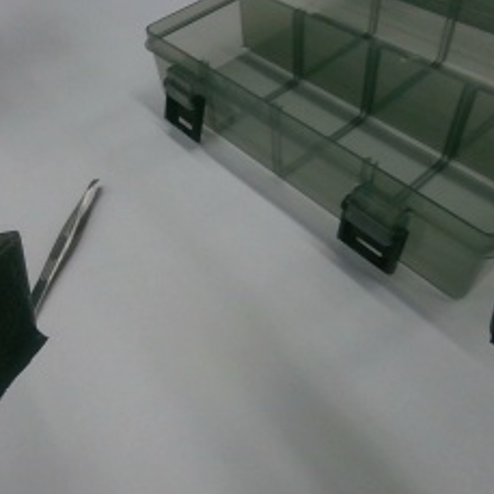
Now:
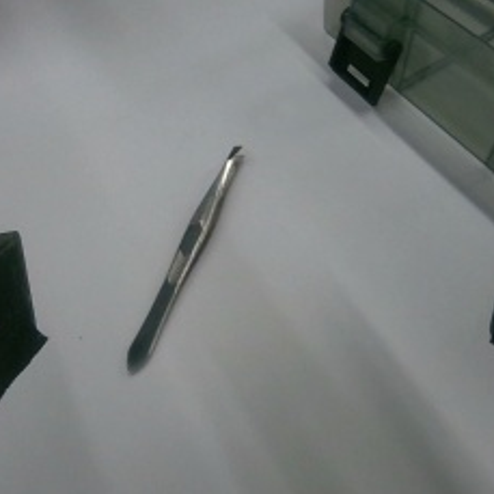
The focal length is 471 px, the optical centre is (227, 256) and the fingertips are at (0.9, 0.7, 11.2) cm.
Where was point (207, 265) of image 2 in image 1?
[74, 267]
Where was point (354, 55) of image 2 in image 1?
[180, 109]
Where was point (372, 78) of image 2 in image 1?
[192, 123]
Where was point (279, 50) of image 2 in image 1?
[131, 113]
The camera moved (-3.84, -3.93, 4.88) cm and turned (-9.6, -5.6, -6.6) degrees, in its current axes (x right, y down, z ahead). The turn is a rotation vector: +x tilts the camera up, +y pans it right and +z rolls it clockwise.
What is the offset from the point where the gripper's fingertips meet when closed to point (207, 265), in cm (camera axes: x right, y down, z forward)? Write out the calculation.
In image 1: (74, 267)
Lens distortion: small
With the camera's turn undone = (74, 267) rotated by (9.6, 5.6, 6.6) degrees = (126, 174)
Parallax in y = 174 − 265 = -91 px
Pixels from centre = 174 − 256 = -82 px
Depth = (focal length × move down − pixels from centre × move ahead) / parallax = (471 × (-3.93) − (-82) × 4.88) / (-91) = (-1851.03 − (-400.16)) / (-91) = -1450.87 / (-91) = 15.9 cm
Right of the camera = (x − centre x) × depth / focal length = (207 − 227) × 15.9 / 471 = -0.7 cm
Down from the camera = (y − centre y) × depth / focal length = (265 − 256) × 15.9 / 471 = 0.3 cm
Offset = (right, down, depth) − fingertips = (-0.7, 0.3, 15.9) − (0.9, 0.7, 11.2) = (-1.6, -0.4, 4.7) cm
Between the fingers? no
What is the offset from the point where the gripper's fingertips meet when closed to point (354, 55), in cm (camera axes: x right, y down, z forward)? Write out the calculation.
In image 1: (180, 109)
Lens distortion: small
With the camera's turn undone = (180, 109) rotated by (9.6, 5.6, 6.6) degrees = (248, 15)
Parallax in x = 248 − 354 = -106 px
Pixels from centre = 248 − 227 = 21 px
Depth = (focal length × move right − pixels from centre × move ahead) / parallax = (471 × (-3.84) − 21 × 4.88) / (-106) = (-1808.64 − 102.48) / (-106) = -1911.12 / (-106) = 18.0 cm
Right of the camera = (x − centre x) × depth / focal length = (354 − 227) × 18.0 / 471 = 4.9 cm
Down from the camera = (y − centre y) × depth / focal length = (55 − 256) × 18.0 / 471 = -7.7 cm
Offset = (right, down, depth) − fingertips = (4.9, -7.7, 18.0) − (0.9, 0.7, 11.2) = (4.0, -8.4, 6.8) cm
Between the fingers? no
